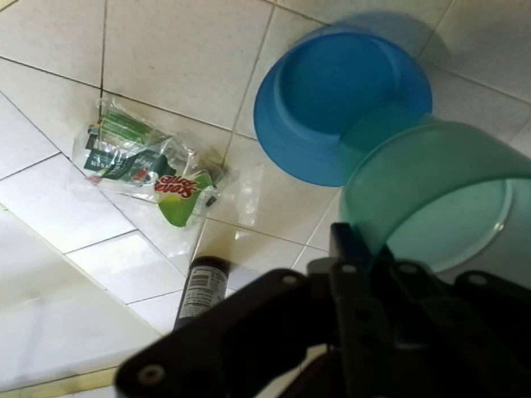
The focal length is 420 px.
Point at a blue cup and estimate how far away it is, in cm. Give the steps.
Position in the image: (344, 73)
Edges: (268, 156), (399, 47)
Apparent span = sqrt((399 - 268)^2 + (156 - 47)^2) = 170 px
True span ≈ 12.0 cm
Depth = focal length * true span / apparent span = 420 * 12.0 / 170 = 29.6 cm
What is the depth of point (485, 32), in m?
0.29
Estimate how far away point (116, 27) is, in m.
0.30
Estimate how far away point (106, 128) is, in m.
0.35
